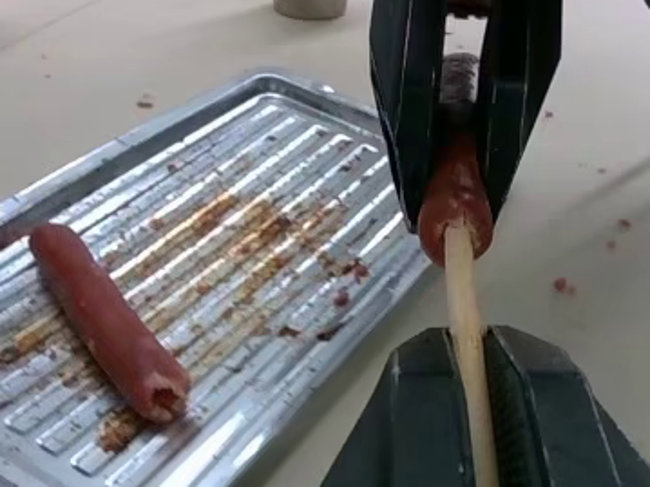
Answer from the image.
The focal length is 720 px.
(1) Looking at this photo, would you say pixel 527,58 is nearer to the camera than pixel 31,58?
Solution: yes
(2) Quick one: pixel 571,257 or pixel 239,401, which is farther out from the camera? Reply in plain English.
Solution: The more distant is pixel 571,257.
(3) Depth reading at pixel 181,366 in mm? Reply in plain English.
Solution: Maybe 207 mm.
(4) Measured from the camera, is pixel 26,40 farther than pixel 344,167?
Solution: yes
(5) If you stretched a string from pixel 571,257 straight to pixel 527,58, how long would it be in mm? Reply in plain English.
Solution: approx 142 mm
